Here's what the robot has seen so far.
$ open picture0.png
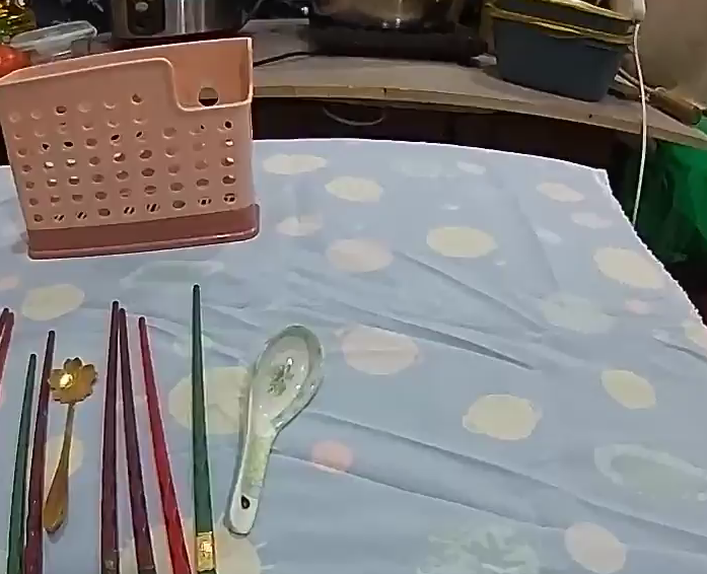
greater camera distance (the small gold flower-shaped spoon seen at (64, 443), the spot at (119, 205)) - the spot at (119, 205)
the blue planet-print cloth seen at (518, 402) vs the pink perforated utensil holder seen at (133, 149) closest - the blue planet-print cloth
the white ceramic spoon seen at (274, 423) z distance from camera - 305 mm
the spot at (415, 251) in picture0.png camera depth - 464 mm
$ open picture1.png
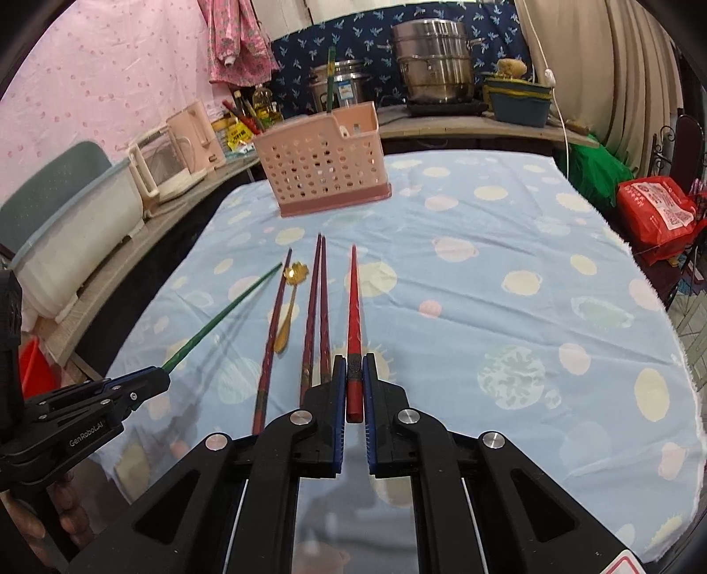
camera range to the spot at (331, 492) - 138 mm
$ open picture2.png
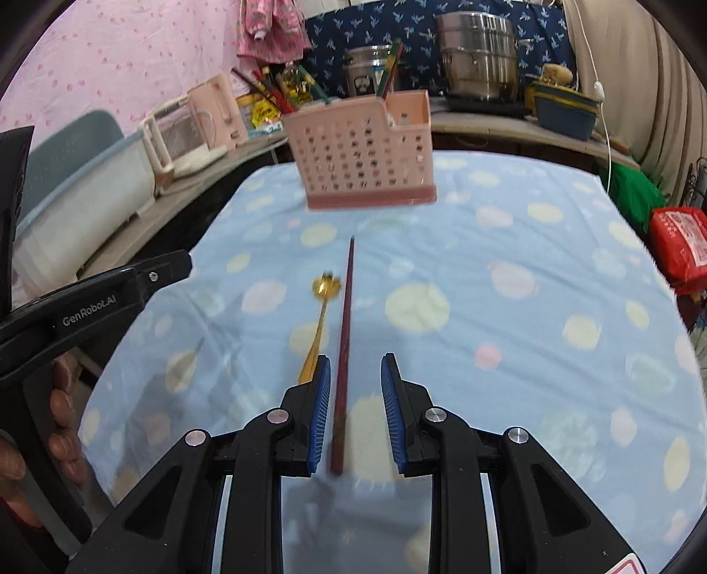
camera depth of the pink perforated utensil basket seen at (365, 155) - 307 mm
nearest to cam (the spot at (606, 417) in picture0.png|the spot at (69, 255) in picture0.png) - the spot at (606, 417) in picture0.png
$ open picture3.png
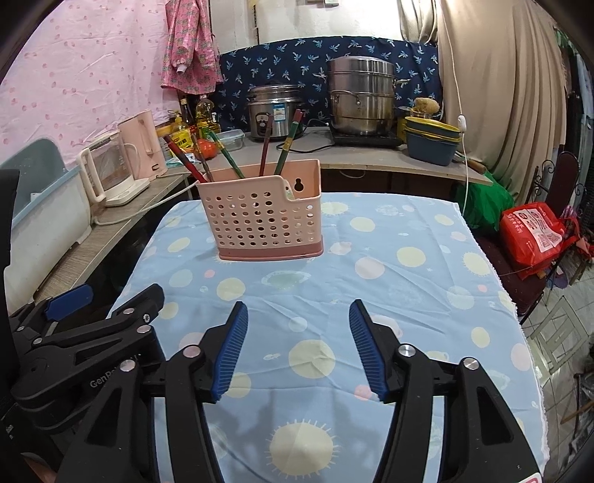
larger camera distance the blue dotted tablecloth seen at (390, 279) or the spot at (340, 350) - the blue dotted tablecloth seen at (390, 279)
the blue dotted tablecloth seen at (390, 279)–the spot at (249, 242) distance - 230 mm
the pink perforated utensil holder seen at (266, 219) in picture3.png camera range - 341 mm
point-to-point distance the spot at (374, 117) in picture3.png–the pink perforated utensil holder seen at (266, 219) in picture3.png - 690 mm
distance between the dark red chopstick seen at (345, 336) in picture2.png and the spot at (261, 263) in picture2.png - 158 mm
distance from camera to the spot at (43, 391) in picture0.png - 320 mm
